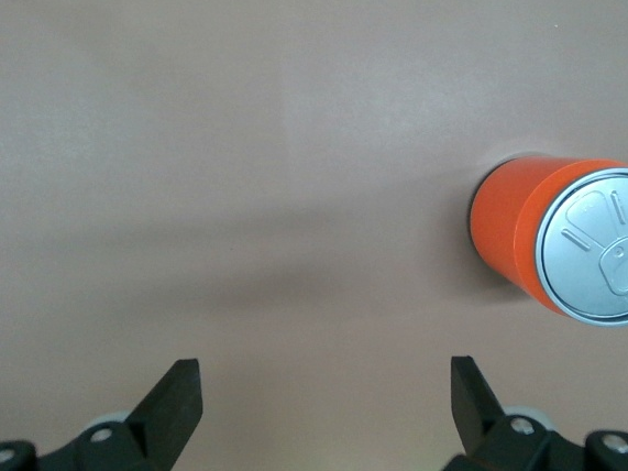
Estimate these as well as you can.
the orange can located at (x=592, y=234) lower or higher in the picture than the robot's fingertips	Higher.
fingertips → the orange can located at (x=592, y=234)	37.9 centimeters.
